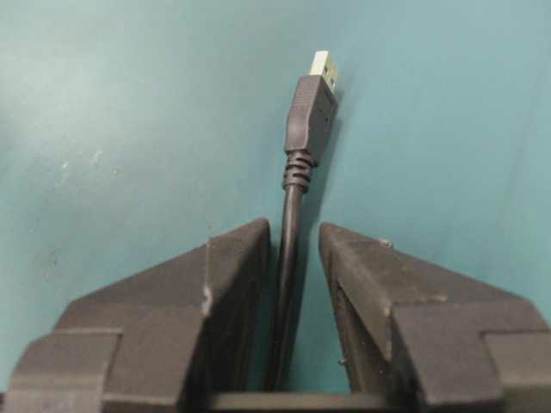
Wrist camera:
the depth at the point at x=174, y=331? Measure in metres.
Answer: 0.086 metres
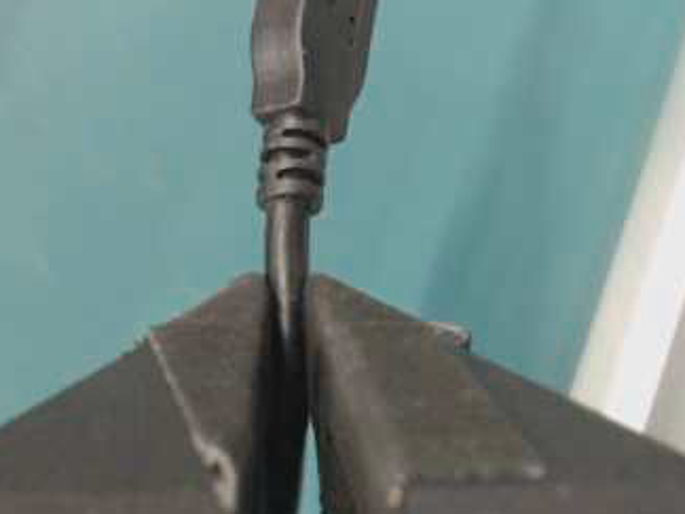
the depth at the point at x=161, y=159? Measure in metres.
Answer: 0.223 metres
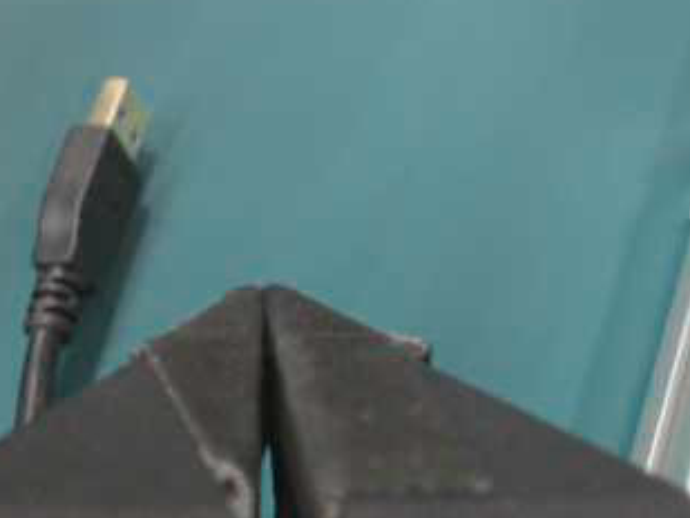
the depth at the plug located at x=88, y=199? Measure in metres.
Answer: 0.231 metres
